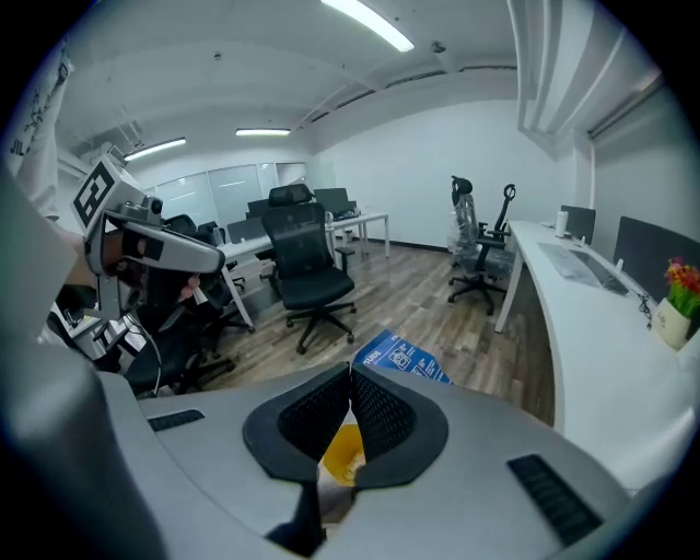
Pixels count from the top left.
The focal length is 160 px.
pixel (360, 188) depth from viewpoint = 328.9cm
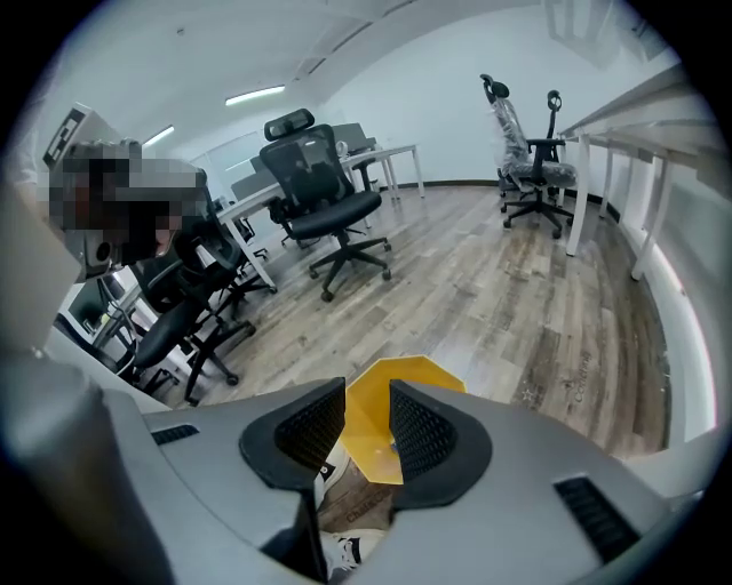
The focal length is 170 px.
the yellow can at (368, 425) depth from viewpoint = 33.5cm
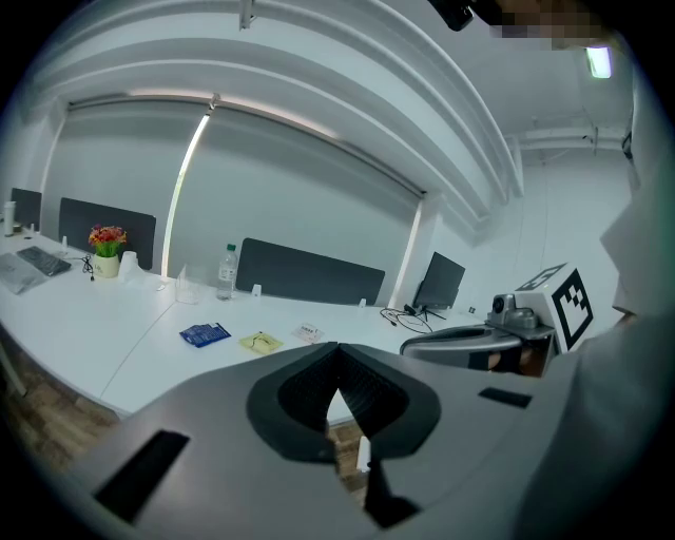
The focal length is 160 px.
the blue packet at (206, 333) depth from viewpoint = 33.2cm
